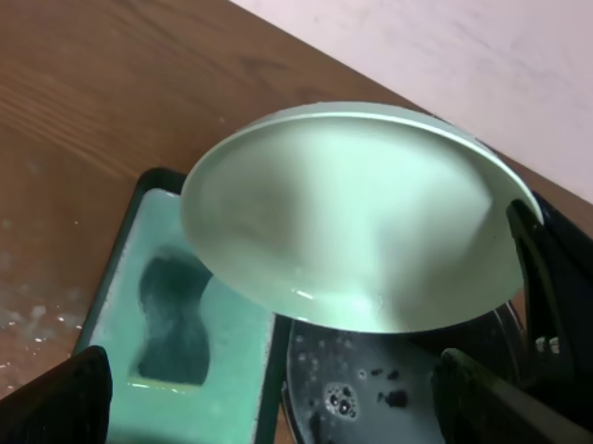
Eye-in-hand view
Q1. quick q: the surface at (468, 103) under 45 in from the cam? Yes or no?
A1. Yes.

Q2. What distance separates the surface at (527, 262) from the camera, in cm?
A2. Around 19 cm.

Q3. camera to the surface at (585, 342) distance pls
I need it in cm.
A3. Around 15 cm.

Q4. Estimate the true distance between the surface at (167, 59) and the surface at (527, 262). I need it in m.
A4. Around 0.49 m.

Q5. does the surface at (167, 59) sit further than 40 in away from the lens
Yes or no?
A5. No.

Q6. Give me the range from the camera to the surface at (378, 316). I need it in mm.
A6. Around 290 mm.

